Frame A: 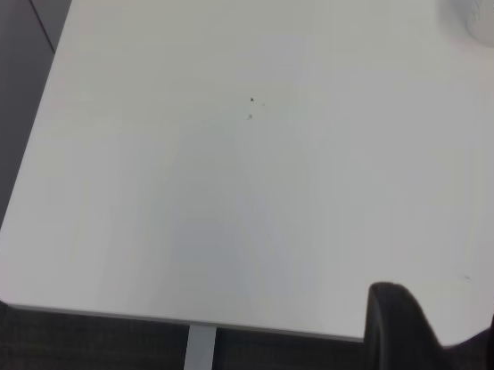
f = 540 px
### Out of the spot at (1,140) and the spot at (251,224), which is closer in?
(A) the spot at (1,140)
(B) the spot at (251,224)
B

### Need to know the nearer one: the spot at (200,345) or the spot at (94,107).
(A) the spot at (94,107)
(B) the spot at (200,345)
A

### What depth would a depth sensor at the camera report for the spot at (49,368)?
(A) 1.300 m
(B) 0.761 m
A

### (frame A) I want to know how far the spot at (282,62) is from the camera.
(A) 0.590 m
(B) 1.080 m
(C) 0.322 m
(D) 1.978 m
A

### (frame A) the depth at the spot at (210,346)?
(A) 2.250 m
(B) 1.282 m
B

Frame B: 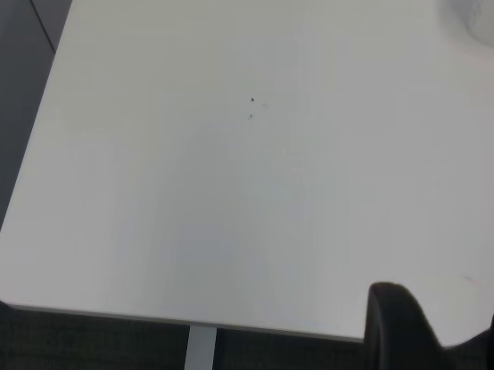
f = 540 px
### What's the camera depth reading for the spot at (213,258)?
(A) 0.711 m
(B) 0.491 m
B

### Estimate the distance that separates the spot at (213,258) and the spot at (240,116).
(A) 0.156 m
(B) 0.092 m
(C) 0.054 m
A

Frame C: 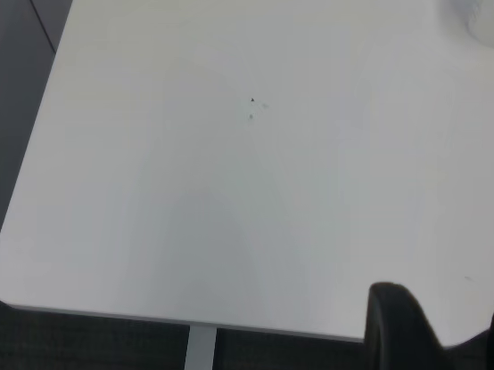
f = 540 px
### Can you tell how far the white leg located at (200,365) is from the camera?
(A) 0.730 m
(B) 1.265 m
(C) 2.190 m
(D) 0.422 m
B

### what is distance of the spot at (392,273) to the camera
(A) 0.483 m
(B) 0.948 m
A

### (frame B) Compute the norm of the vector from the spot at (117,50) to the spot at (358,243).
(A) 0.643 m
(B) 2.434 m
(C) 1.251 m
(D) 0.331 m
D

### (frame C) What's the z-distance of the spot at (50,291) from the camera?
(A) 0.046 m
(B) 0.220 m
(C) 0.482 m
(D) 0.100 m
C

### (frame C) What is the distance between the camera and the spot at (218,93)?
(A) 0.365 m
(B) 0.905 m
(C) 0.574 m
C

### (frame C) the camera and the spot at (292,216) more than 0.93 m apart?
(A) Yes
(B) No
B

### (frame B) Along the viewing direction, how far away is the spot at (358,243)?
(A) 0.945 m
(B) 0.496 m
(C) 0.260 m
B

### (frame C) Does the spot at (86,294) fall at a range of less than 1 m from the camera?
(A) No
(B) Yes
B

